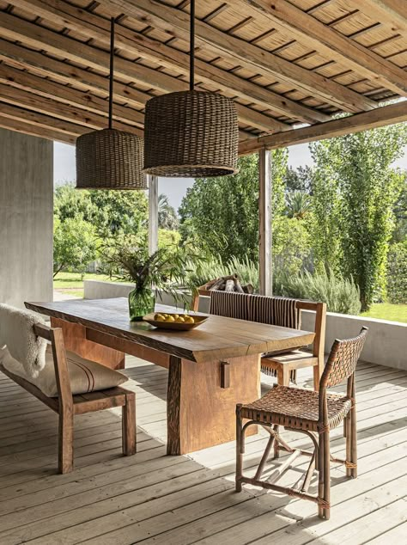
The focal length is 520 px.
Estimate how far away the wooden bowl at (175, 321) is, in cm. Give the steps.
Edges: (143, 318), (204, 322)
Real span ≈ 36.4 cm
Apparent span = √((204 − 143)² + (322 − 318)²) = 61 px
Depth = focal length × real span / apparent span = 520 × 36.4 / 61 = 310.3 cm
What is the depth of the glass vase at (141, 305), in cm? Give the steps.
Edges: (134, 289), (134, 321)
Real span ≈ 21.7 cm
Apparent span = 321 − 289 = 32 px
Depth = focal length × real span / apparent span = 520 × 21.7 / 32 = 352.6 cm
